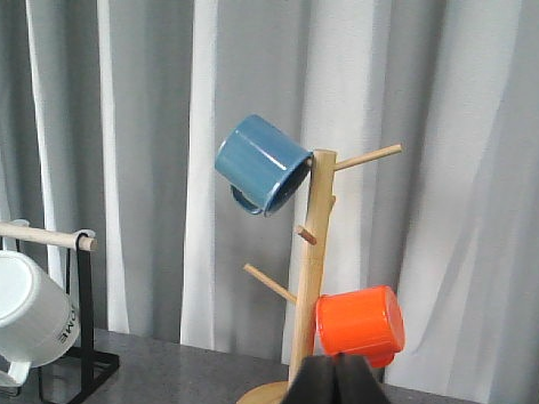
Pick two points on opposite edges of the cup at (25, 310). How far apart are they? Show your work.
Physical span ≈ 11.9 cm
Opposite edges: (25, 256), (25, 379)
Span in pixels = 379 - 256 = 123 px
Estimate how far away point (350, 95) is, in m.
0.600
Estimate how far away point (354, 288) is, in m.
0.656
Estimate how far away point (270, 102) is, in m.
0.645
